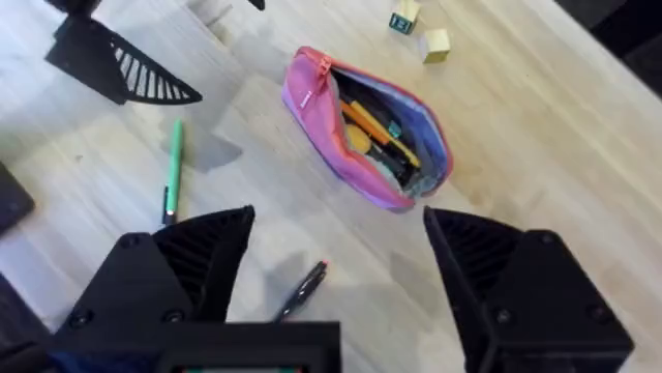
How far away does point (438, 189) sit from the point where this was shot? Tell me briefly.
Answer:
Point (438, 189) sits about 0.477 meters away.
I need to know: is point (383, 179) over 0.2 meters from the camera?
Answer:
Yep
Please report the distance between the lens and point (19, 41). Tell me briefly.
Answer:
That's 0.466 meters.
Measure the straight-line distance from point (182, 123) to point (438, 189). Tell me briefly.
Answer:
The distance is about 0.328 meters.
Please compute the straight-line distance between point (572, 237) and point (19, 41). Tell me briefly.
Answer:
Roughly 0.732 meters.
What depth does the camera see point (182, 123) at? Tell me briefly.
Answer:
The depth is 0.466 meters.
Tell me the distance from the viewpoint to point (20, 154). Tell me briefly.
Answer:
Approximately 0.440 meters.
Depth to point (138, 224), please. Tell me briefly.
Answer:
I'd say 0.438 meters.
